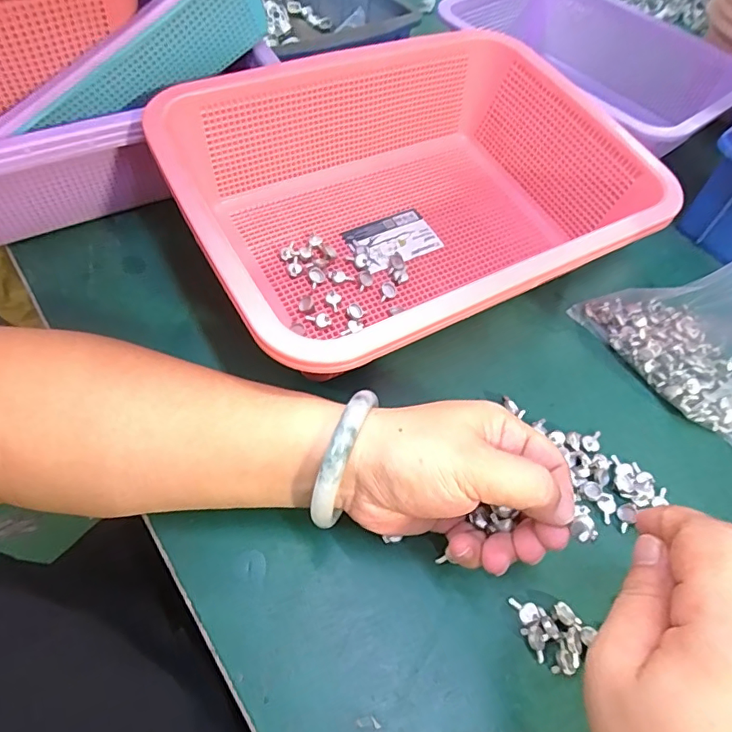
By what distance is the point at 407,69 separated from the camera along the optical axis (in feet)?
1.284

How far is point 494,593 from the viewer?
267mm

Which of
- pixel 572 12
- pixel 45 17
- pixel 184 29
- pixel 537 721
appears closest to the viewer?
pixel 537 721

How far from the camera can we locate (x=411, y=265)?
0.374 m

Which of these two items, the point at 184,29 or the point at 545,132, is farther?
the point at 545,132

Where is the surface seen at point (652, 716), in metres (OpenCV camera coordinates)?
(0.090, 0.111, 0.160)

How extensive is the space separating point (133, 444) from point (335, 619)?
0.426 ft

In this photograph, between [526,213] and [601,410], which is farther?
[526,213]

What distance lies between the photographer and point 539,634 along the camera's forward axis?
0.831 ft

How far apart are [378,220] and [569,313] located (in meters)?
0.161

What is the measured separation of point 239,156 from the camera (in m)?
0.367

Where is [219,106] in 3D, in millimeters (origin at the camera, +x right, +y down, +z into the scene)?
(-96, -171, 334)

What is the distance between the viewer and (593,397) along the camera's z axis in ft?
1.115

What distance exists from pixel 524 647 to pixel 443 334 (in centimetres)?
19.2

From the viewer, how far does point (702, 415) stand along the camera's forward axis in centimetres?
32.8

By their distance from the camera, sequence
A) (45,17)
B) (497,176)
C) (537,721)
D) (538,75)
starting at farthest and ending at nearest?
(497,176), (538,75), (45,17), (537,721)

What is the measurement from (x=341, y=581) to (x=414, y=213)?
0.276 metres

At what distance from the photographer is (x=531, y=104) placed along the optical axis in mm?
402

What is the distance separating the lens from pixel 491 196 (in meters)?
0.424

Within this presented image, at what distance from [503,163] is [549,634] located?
364 mm

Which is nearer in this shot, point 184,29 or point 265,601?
point 265,601

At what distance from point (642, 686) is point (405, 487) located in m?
0.103

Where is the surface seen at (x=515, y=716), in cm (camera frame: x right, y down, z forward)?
(7.0, 16.4, 23.7)
